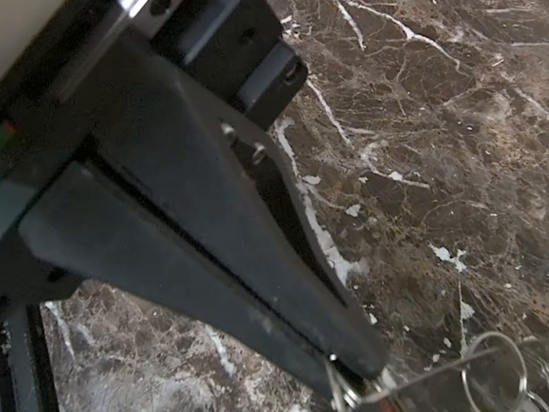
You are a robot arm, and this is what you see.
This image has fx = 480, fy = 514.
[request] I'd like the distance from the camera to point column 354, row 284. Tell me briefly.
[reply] 0.283 m.
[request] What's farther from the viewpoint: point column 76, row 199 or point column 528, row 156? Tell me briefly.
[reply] Looks like point column 528, row 156.
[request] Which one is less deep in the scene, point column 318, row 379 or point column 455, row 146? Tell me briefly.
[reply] Should be point column 318, row 379.
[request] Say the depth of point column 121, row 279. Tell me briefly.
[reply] Somewhere near 0.112 m.
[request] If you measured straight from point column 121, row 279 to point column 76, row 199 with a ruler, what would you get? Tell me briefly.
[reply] ~0.019 m
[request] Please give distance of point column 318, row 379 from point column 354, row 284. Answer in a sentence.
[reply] I'd say 0.179 m.
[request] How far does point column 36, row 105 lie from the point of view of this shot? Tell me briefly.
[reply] Close to 0.116 m.
